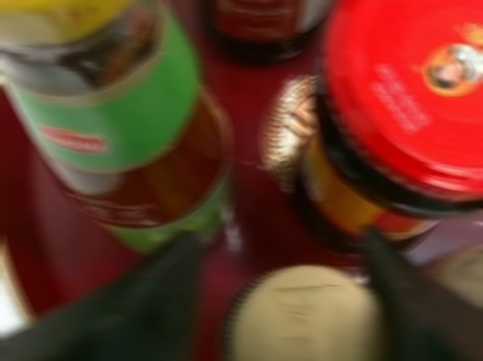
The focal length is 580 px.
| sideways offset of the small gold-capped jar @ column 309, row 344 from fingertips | 7mm right |
